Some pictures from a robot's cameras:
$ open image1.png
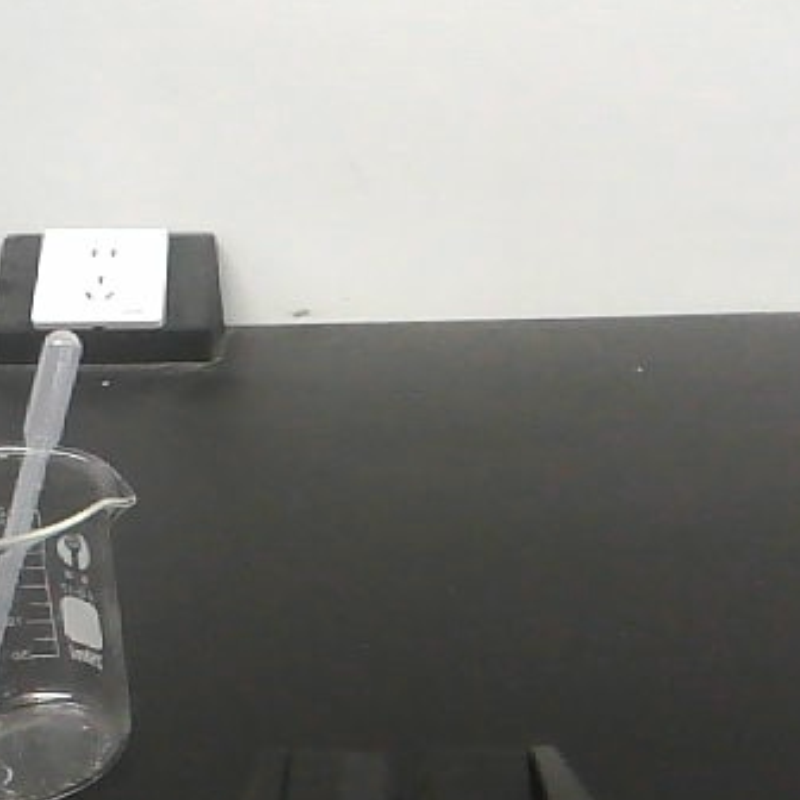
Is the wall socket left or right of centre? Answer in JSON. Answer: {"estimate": "left"}
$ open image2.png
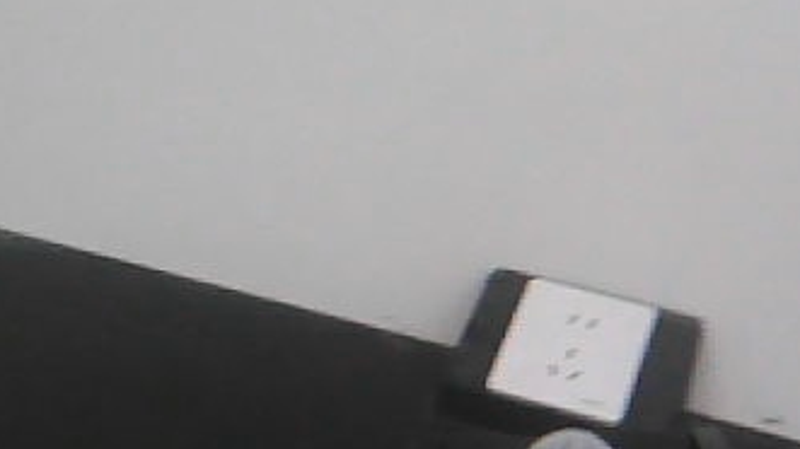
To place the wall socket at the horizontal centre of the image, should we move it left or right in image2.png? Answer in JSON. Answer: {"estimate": "left"}
